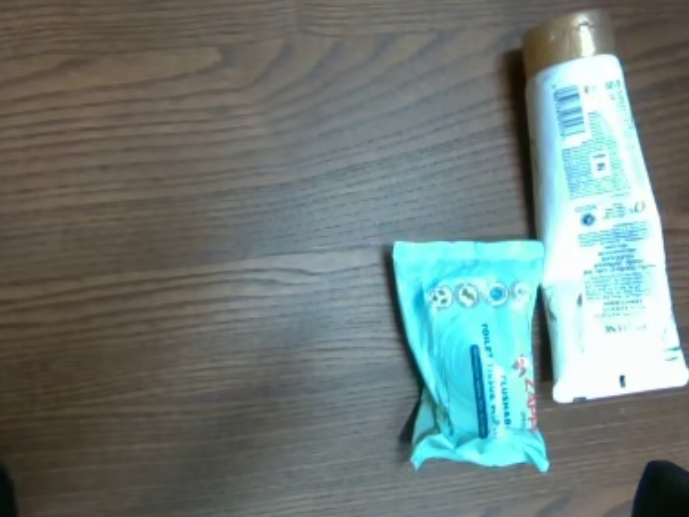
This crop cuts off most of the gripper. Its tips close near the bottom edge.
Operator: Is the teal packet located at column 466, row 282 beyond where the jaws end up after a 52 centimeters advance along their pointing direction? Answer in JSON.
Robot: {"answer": false}
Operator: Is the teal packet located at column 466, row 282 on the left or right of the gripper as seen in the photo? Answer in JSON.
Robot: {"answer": "right"}
